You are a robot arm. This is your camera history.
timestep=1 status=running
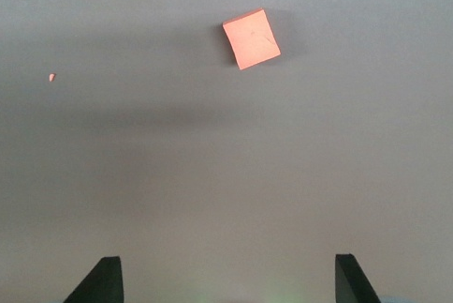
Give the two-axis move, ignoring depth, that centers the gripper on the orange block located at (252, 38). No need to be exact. 1 cm to the right, 14 cm up.
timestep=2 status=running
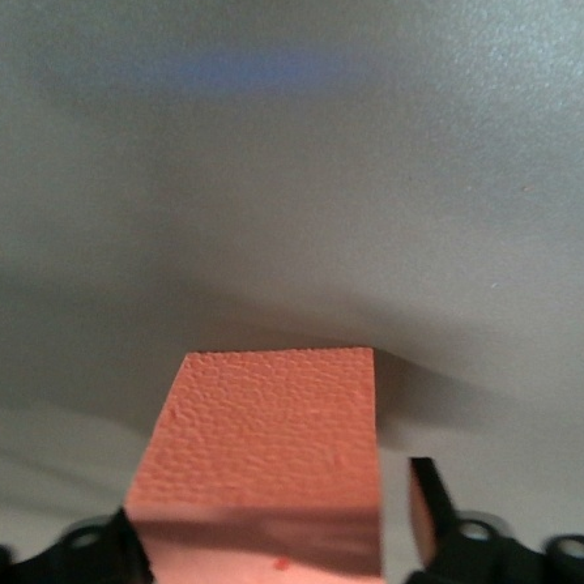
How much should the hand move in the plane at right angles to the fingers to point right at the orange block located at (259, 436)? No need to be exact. 1 cm to the left, 3 cm up.
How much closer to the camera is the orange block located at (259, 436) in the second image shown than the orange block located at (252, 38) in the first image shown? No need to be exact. 35 cm.
